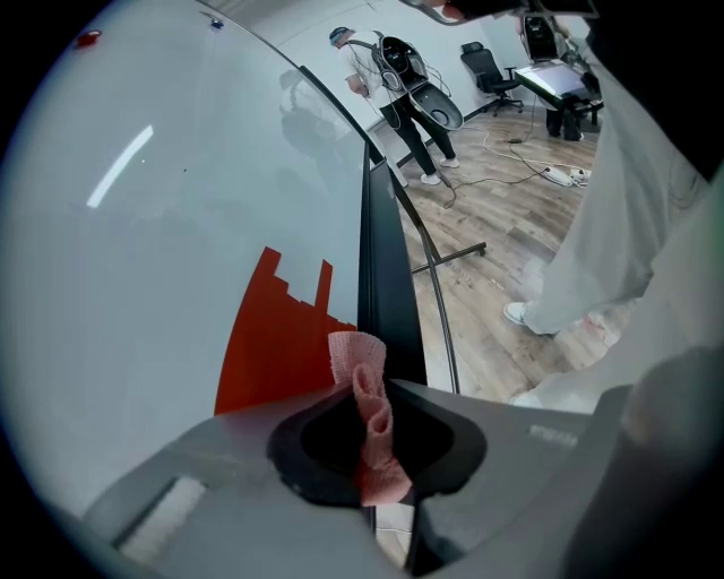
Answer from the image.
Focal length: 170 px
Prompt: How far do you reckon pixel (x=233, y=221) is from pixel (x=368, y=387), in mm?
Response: 120 mm

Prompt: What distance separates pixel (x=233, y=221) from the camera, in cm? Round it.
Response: 7 cm

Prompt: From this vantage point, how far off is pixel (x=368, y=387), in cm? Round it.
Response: 9 cm

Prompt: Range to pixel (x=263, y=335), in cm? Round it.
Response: 7 cm

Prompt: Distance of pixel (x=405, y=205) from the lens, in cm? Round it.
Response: 68 cm

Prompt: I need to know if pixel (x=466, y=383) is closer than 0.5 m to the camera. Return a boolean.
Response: False

